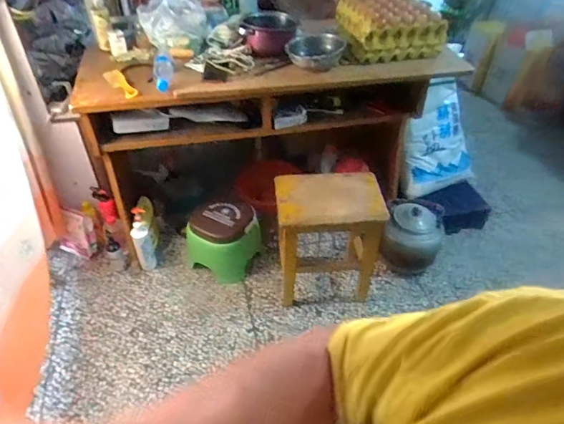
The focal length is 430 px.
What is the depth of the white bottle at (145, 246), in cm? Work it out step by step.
Edges: (137, 221), (152, 270)
Real size ≈ 20.9 cm
Size in the image = √((152 - 137)² + (270 - 221)²) = 51 px
Distance from the camera = focal length · real size / size in the image = 430 · 20.9 / 51 = 176.2 cm
